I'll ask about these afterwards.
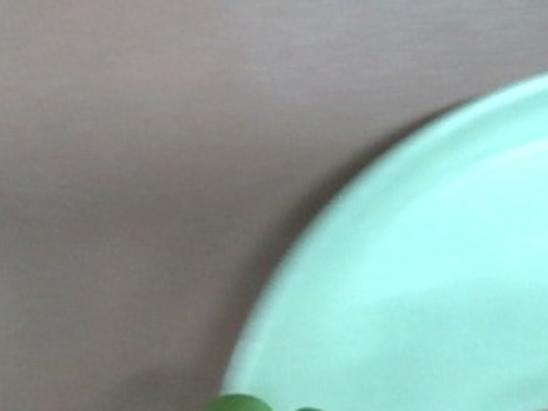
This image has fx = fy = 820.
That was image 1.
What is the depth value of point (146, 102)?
19.2 centimeters
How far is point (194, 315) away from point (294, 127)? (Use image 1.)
5.2 centimeters
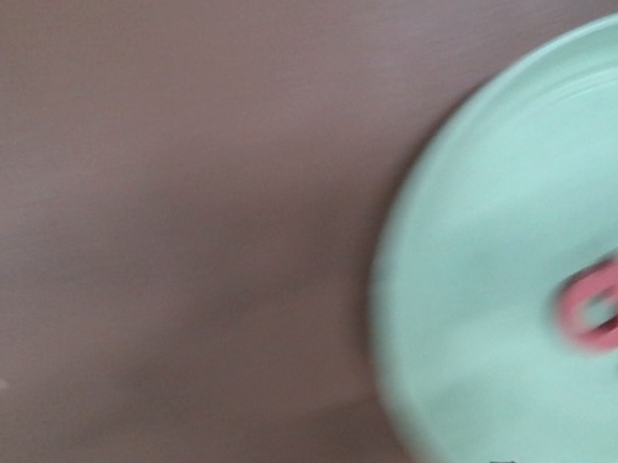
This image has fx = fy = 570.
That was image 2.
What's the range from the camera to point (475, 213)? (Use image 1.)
19.2 centimeters
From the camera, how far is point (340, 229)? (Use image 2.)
21.0 centimeters
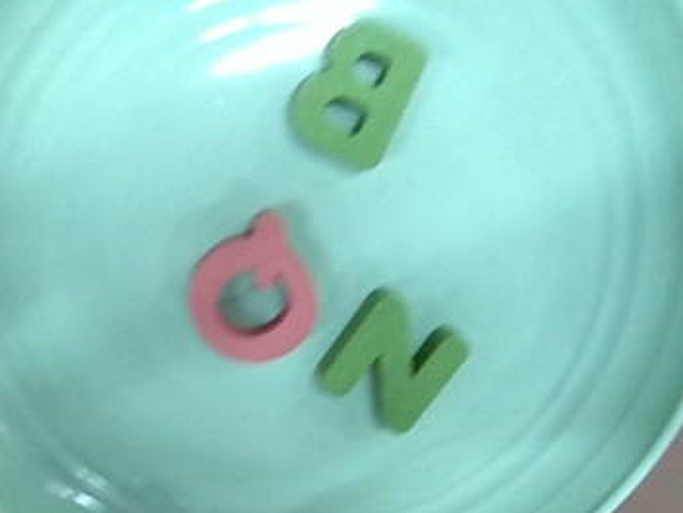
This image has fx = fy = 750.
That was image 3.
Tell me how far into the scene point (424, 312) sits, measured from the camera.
20.0 centimeters
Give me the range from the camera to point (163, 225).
18.7 centimeters
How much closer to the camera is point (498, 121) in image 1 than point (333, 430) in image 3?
2.8 centimeters
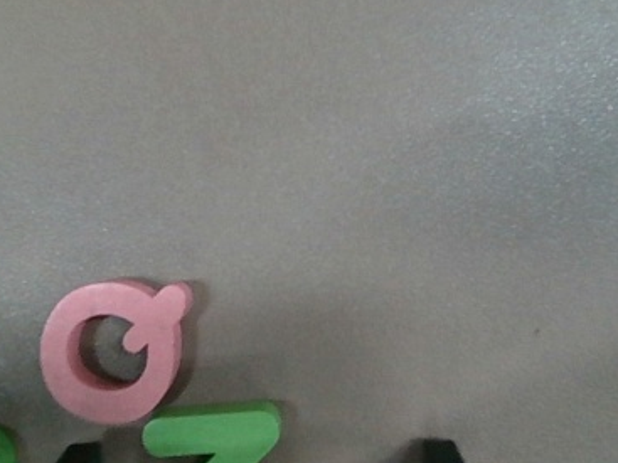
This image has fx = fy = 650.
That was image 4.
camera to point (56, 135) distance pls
15.6 centimeters
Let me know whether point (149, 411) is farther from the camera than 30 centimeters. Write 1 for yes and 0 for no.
0
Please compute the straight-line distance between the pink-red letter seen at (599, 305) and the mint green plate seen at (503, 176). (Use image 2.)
6.3 centimeters
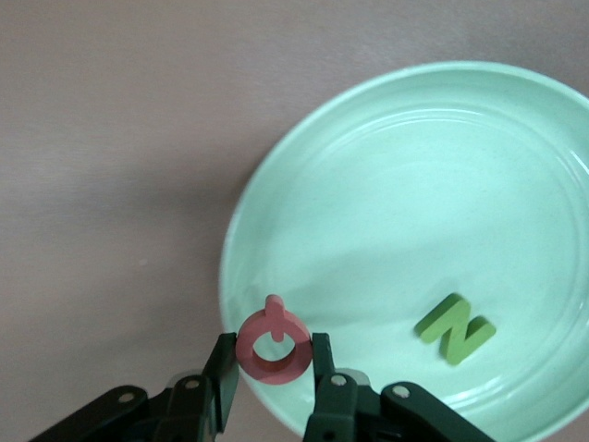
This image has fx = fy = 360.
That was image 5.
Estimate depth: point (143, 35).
16.0 centimeters
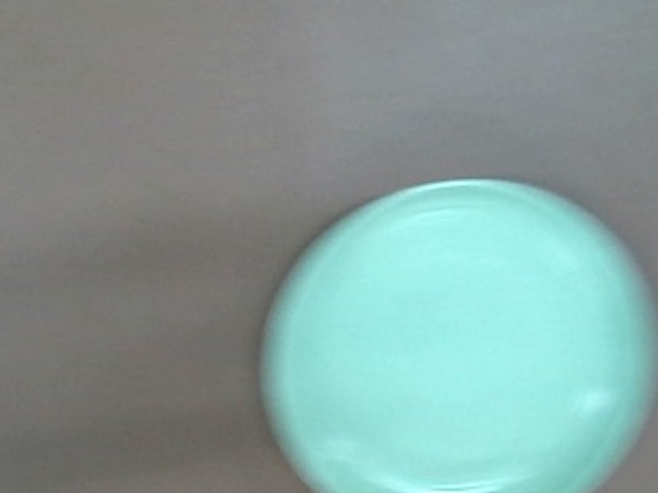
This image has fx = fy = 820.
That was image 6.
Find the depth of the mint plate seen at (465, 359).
45.1 centimeters
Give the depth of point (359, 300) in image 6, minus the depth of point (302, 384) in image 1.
25.0 centimeters
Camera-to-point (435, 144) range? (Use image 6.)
44.0 centimeters
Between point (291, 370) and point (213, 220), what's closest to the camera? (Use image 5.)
point (291, 370)
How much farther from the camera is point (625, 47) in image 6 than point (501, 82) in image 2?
25.8 centimeters
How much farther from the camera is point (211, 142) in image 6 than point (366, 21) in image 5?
28.0 centimeters
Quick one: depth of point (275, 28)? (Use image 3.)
17.9 centimeters
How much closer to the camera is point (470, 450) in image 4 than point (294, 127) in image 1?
4.3 centimeters
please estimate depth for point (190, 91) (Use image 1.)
19.2 centimeters
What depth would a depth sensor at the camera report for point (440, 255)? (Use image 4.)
15.0 centimeters
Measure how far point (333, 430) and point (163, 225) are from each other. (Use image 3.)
7.3 centimeters
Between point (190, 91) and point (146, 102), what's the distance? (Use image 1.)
1.1 centimeters
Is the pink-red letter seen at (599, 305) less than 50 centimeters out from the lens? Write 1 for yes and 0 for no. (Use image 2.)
1
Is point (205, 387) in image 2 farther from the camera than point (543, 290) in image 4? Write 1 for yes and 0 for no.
1
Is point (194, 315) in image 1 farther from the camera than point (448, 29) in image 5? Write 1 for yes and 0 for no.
1
